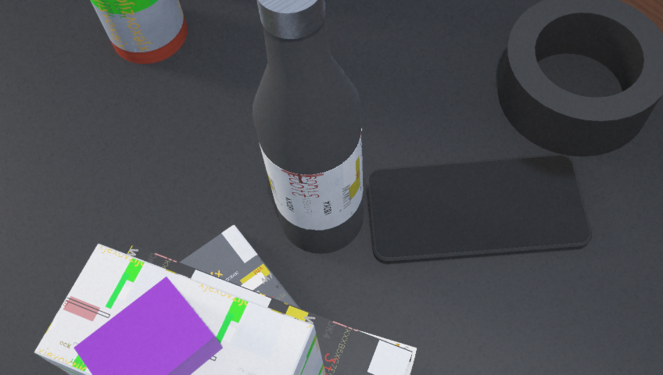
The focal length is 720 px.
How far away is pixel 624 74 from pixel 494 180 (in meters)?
0.138

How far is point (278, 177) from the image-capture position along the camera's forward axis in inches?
16.53

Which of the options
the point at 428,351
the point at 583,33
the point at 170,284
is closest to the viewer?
the point at 170,284

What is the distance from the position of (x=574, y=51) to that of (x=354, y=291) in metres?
0.265

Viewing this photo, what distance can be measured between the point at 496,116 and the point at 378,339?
214 mm

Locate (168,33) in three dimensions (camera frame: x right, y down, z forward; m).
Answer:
(-0.130, -0.123, 0.574)

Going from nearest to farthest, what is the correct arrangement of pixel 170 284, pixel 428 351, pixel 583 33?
pixel 170 284 < pixel 428 351 < pixel 583 33

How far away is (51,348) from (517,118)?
1.191 ft

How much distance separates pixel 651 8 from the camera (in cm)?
163.4

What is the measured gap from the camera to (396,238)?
498 millimetres

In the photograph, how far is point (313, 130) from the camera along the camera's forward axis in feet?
1.223

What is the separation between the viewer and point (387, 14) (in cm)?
60.3

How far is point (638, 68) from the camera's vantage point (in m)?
0.521

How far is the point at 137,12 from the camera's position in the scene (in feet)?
1.767

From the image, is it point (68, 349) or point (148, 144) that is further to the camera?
point (148, 144)

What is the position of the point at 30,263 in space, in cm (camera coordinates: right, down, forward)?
(-21.5, 5.4, 51.2)

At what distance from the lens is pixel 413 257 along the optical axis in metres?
0.492

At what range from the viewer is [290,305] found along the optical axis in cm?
43.9

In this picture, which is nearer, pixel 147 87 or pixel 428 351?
pixel 428 351

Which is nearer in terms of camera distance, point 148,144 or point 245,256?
point 245,256

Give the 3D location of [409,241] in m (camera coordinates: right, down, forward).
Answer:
(0.054, 0.037, 0.497)

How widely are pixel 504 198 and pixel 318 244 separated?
136mm

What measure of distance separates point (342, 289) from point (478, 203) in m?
0.113
